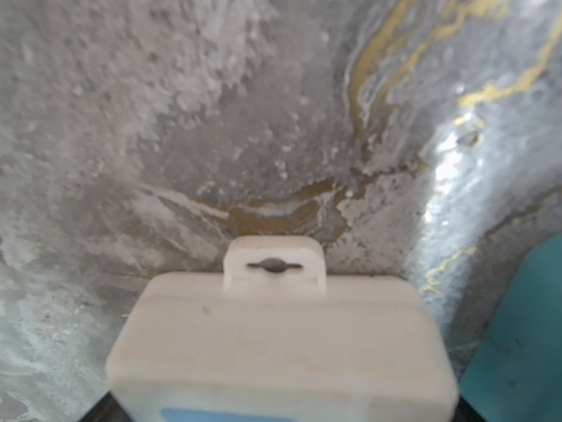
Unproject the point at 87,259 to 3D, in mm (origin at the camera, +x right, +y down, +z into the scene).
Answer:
(-59, 14, 87)

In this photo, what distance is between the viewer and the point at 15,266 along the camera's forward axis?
0.093 m

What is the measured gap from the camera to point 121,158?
6.5 cm

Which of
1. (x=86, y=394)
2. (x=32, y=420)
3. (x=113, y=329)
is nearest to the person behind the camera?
(x=113, y=329)

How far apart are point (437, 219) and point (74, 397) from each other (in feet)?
0.664

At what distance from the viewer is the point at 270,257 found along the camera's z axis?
0.244 ft

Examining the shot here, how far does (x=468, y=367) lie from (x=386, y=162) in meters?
0.089

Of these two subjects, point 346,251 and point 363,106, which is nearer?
point 363,106

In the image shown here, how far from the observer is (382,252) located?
75mm

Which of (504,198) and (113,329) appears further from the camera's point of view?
(113,329)

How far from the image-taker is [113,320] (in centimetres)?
10.7

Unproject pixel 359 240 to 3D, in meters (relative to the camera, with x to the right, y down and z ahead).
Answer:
(0.020, 0.007, 0.074)

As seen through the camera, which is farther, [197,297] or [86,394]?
[86,394]

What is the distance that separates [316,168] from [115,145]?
0.146ft

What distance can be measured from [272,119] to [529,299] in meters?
0.075

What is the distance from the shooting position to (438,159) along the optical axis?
5.9 cm

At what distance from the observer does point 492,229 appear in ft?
0.222

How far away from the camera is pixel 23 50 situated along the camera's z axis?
5.3 centimetres

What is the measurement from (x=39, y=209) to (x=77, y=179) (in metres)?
0.018

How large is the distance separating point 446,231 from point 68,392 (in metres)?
0.199

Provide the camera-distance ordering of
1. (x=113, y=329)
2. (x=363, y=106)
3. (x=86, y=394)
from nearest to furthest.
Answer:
(x=363, y=106)
(x=113, y=329)
(x=86, y=394)

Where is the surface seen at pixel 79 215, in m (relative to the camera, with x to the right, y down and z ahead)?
(-0.054, 0.001, 0.077)

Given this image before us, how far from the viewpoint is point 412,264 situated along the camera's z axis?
3.02 inches
